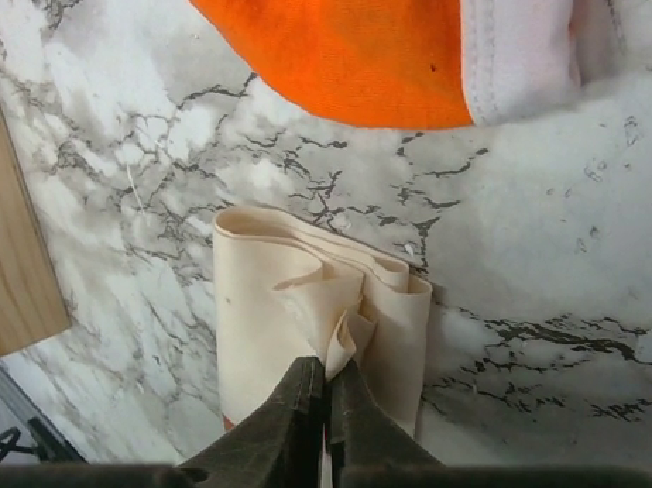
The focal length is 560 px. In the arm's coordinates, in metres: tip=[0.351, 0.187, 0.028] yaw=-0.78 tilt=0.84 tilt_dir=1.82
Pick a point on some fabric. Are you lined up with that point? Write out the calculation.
Fabric: at (395, 40)
Going straight down, the gripper lands at: (365, 349)
Gap right in the image ≈ 0.024 m
Gap up in the image ≈ 0.081 m
Image right, in the arm's axes = (cos(yaw), sin(yaw)) = (cos(-0.78), sin(-0.78)) = (0.711, -0.703)
Image up, in the arm's axes = (-sin(yaw), cos(yaw)) = (0.703, 0.711)
Move = gap right × image right + gap up × image up = 0.024 × (0.711, -0.703) + 0.081 × (0.703, 0.711) = (0.074, 0.041) m
Goal = tip + move = (0.351, 0.187) + (0.074, 0.041) = (0.425, 0.228) m
Distance to move = √(0.074² + 0.041²) = 0.085 m
Lined up (within 0.02 m)? 0.085 ≥ 0.02, so no
